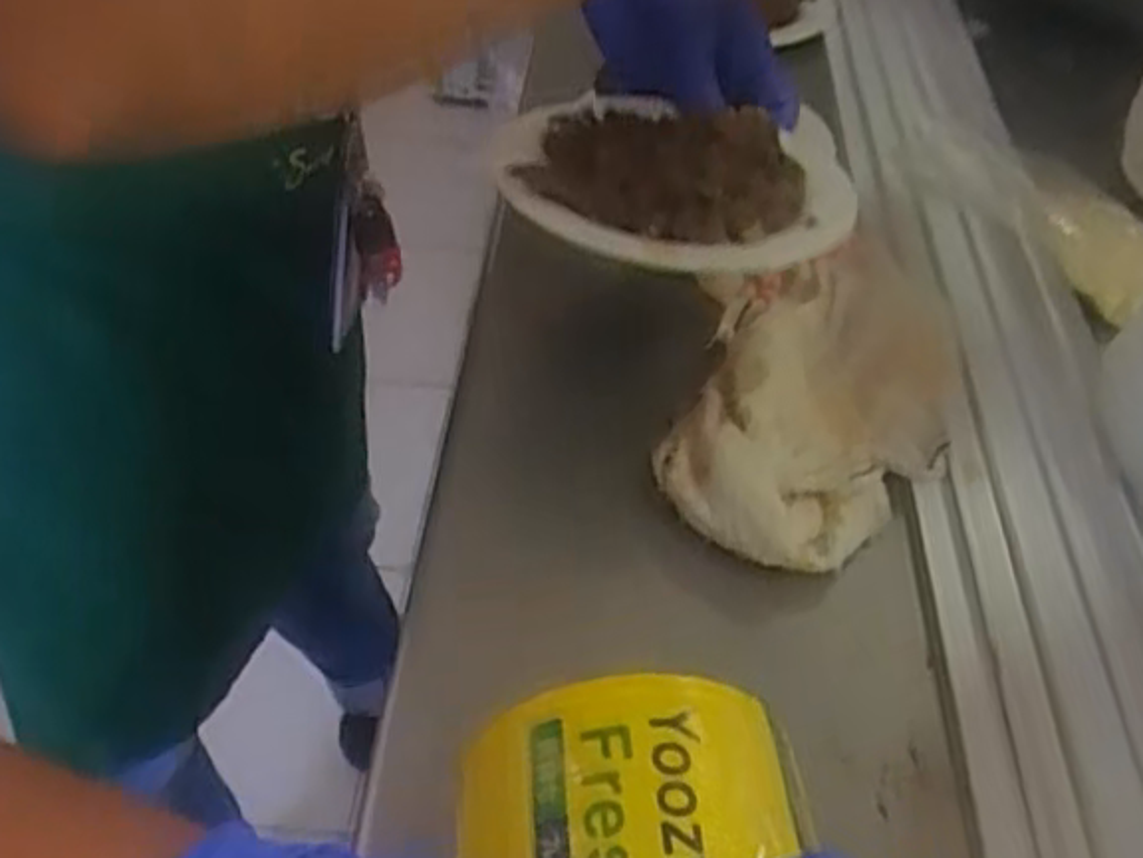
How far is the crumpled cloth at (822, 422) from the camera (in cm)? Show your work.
Edge pixels: (824, 254), (824, 573)
True size ≈ 13.4 cm
Apparent size = 573 - 254 = 319 px
Focal length ≈ 1200 px
Depth = focal length × true size / apparent size = 1200 × 13.4 / 319 = 50.4 cm
